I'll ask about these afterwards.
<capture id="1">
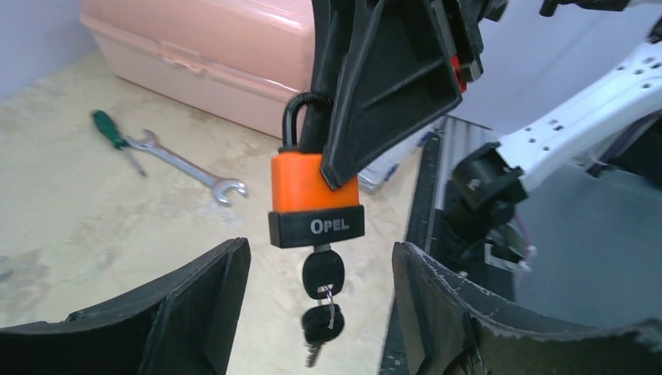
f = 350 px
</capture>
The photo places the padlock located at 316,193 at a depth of 6.2 in.
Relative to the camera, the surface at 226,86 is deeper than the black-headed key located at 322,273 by 15.6 in.
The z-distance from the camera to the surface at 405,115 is 6.7 in.
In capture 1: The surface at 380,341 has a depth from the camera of 16.1 in.
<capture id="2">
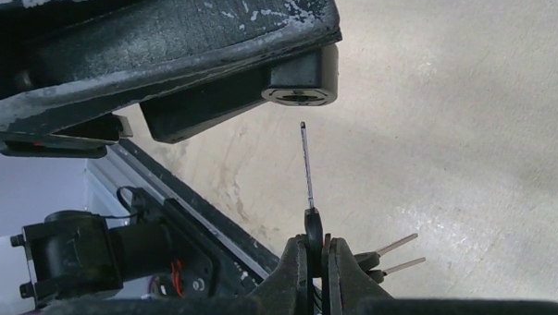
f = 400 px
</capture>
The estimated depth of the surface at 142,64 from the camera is 4.0 in.
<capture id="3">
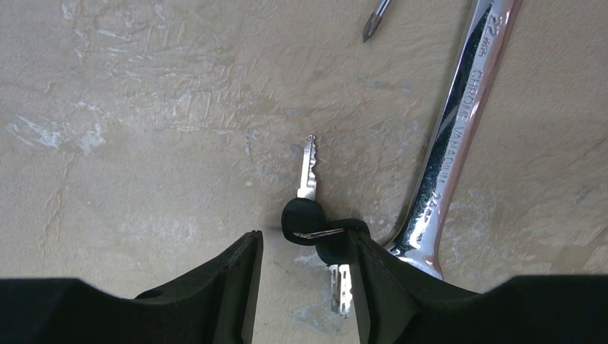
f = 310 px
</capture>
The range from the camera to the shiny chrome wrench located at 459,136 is 5.6 in.
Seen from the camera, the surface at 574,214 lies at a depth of 6.4 in.
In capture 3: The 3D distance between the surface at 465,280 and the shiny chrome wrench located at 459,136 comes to 3.3 in.
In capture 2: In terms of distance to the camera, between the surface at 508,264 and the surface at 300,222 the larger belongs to the surface at 300,222.
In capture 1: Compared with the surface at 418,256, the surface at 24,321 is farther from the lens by 10.1 in.
